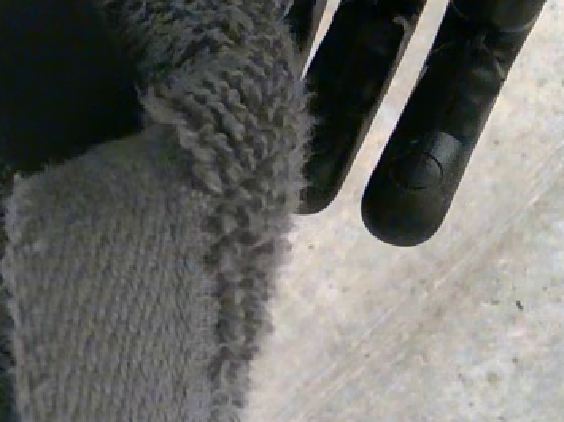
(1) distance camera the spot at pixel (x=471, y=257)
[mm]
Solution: 709 millimeters.
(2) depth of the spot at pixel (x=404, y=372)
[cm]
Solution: 69.3 centimeters.
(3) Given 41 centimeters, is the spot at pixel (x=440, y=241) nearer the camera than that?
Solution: No.
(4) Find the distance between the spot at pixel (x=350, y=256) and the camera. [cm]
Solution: 75.9 centimeters.
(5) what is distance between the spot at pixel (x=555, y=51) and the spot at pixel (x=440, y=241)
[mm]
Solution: 253 millimeters.
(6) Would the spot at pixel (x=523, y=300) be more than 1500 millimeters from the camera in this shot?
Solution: No.
